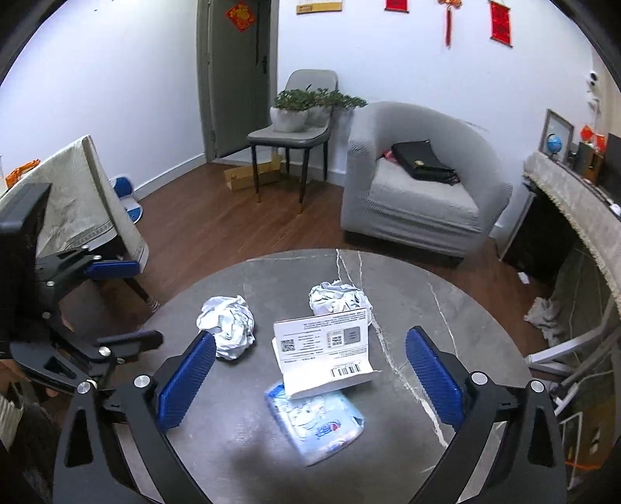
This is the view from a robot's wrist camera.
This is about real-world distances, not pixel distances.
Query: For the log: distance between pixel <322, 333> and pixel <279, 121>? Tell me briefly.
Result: The straight-line distance between pixel <322, 333> and pixel <279, 121> is 129.8 cm.
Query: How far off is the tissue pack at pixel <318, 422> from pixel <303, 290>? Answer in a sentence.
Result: Going straight from pixel <303, 290> to the tissue pack at pixel <318, 422> covers 15.2 cm.
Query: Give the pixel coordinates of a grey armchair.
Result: <419, 193>
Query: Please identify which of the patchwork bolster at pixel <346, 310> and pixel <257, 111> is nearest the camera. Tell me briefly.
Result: I don't see any patchwork bolster in this image.
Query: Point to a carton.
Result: <326, 349>
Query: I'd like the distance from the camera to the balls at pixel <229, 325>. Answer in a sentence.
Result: The distance between the camera and the balls at pixel <229, 325> comes out to 19.3 cm.
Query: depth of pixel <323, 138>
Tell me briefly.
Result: Pixel <323, 138> has a depth from the camera of 121.0 cm.
